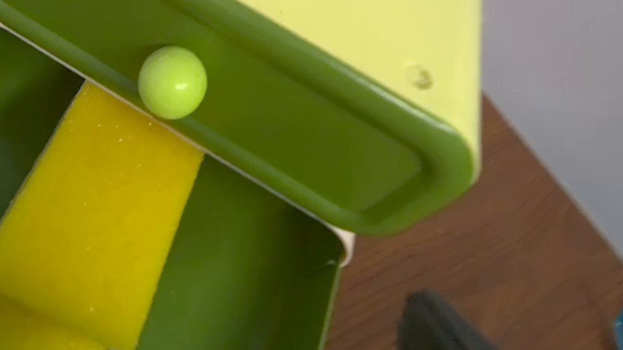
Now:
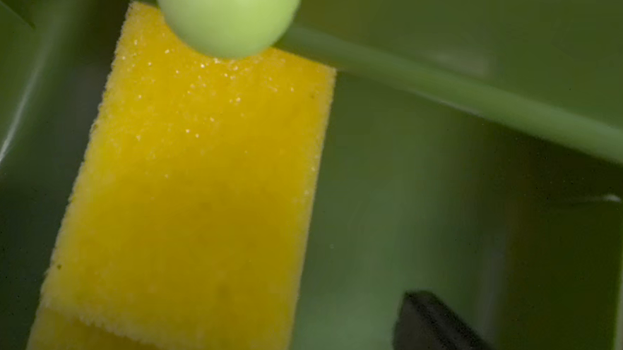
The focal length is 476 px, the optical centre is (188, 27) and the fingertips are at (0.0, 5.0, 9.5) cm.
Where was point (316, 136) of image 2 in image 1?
[183, 196]
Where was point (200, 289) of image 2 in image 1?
[92, 282]
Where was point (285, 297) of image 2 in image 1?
[146, 295]
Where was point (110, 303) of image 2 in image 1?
[27, 283]
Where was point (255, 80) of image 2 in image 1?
[152, 155]
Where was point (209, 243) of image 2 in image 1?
[103, 248]
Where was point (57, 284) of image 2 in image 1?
out of view
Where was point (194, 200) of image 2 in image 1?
[98, 223]
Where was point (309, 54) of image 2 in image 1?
[195, 136]
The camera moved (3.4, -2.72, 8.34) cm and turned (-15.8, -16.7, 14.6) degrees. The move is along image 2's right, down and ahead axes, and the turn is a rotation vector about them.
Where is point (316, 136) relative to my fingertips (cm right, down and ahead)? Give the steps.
Same point in image 1: (183, 196)
Lens distortion: small, but non-square pixels can throw off triangulation
Depth ≈ 13.2 cm
Right of the camera ≈ 3.5 cm
Down from the camera ≈ 2.8 cm
Offset = (right, down, depth) - fingertips = (3.5, 2.8, 13.2) - (0.0, 5.0, 9.5) = (3.5, -2.2, 3.7) cm
Is that point where the fingertips would close? no
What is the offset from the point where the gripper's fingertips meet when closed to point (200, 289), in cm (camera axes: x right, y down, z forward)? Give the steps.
Same point in image 1: (92, 282)
Lens distortion: small
With the camera's turn undone = (92, 282) rotated by (15.8, 16.7, -14.6) degrees = (279, 129)
Parallax in y = 129 - 289 = -160 px
Pixels from centre = 129 - 27 = 102 px
Depth = (focal length · move down - pixels from centre · move ahead) / parallax = (476 · (-2.72) - 102 · 8.34) / (-160) = (-1294.72 - 850.68) / (-160) = -2145.4 / (-160) = 13.4 cm
Right of the camera ≈ 0.3 cm
Down from the camera ≈ 6.9 cm
Offset = (right, down, depth) - fingertips = (0.3, 6.9, 13.4) - (0.0, 5.0, 9.5) = (0.3, 1.9, 3.9) cm
Is that point where the fingertips would close? no
